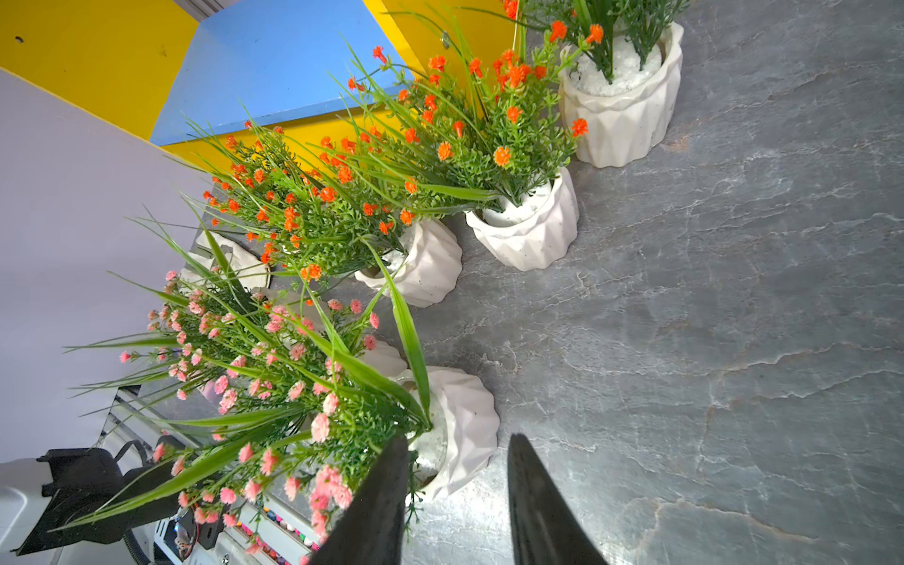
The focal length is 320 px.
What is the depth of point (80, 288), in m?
0.511
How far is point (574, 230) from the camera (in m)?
0.277
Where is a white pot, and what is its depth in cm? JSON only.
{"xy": [528, 244], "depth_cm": 25.1}
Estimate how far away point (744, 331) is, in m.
0.224
